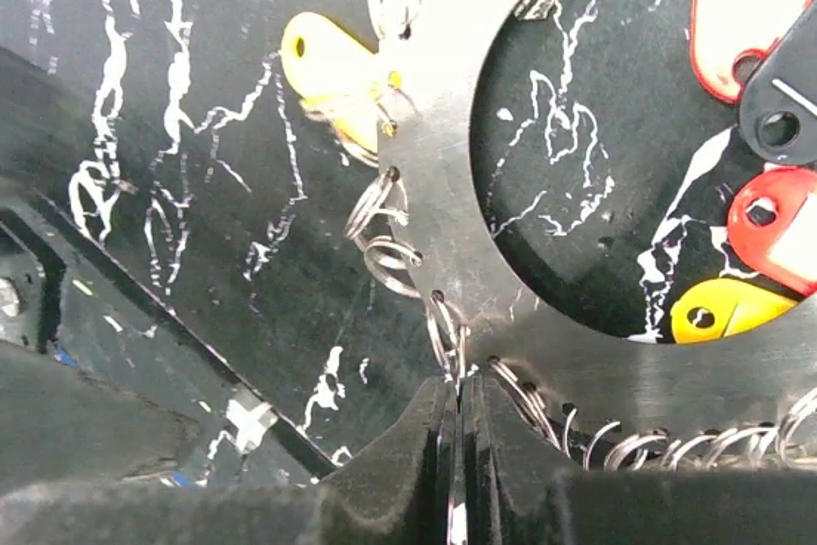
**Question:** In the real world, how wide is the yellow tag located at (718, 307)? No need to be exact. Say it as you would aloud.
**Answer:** Twelve millimetres.

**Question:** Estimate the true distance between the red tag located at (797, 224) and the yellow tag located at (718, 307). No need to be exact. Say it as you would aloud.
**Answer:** Twenty-four millimetres.

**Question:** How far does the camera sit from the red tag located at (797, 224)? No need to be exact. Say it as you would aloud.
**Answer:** One hundred nineteen millimetres.

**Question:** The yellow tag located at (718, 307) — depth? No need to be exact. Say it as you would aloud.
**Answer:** One hundred thirty-one millimetres.

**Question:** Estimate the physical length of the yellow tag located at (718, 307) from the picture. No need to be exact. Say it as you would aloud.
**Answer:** Twenty-two millimetres.

